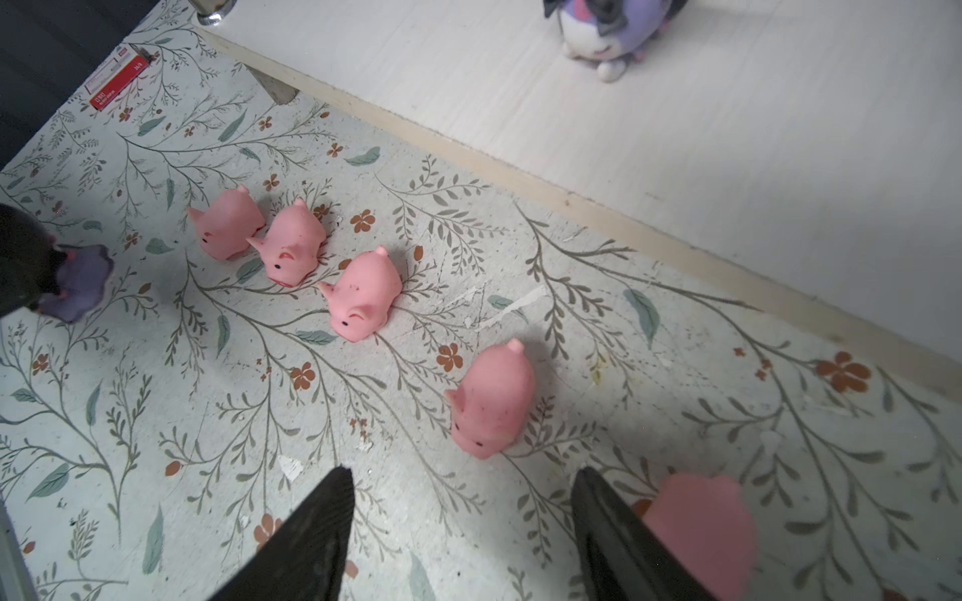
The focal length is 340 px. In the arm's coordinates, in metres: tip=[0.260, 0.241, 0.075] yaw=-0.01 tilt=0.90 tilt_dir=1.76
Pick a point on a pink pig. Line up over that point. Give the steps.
Pink pig: pixel (492, 397)
Going straight down, the gripper lands at: (495, 470)
Gap right in the image ~ 0.004 m
Gap up in the image ~ 0.027 m
Image right, in the arm's axes = (cos(yaw), sin(yaw)) = (cos(-0.01), sin(-0.01)) = (1.000, -0.010)
Image up, in the arm's axes = (-sin(yaw), cos(yaw)) = (0.010, 1.000)
Move = gap right * image right + gap up * image up = 0.004 * (1.000, -0.010) + 0.027 * (0.010, 1.000) = (0.004, 0.027) m
Target = tip + move = (0.260, 0.241) + (0.004, 0.027) = (0.264, 0.268) m
Distance to move = sqrt(0.004**2 + 0.027**2) = 0.027 m
Lined up before moving (within 0.02 m)? 0.027 >= 0.02, so no
